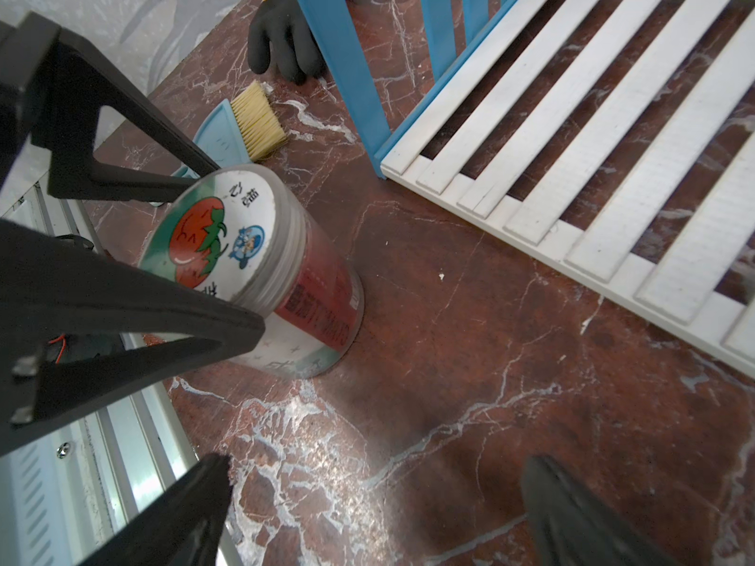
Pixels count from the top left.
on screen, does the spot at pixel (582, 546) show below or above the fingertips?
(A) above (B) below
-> (B)
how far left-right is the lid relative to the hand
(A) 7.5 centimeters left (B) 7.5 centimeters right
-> (A)
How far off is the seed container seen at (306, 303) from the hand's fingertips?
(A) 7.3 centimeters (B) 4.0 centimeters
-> (A)
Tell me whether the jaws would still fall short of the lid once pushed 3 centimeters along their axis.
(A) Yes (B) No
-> (A)
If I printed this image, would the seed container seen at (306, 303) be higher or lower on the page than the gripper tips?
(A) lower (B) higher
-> (B)
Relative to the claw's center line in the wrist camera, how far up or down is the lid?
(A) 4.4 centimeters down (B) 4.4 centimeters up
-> (B)
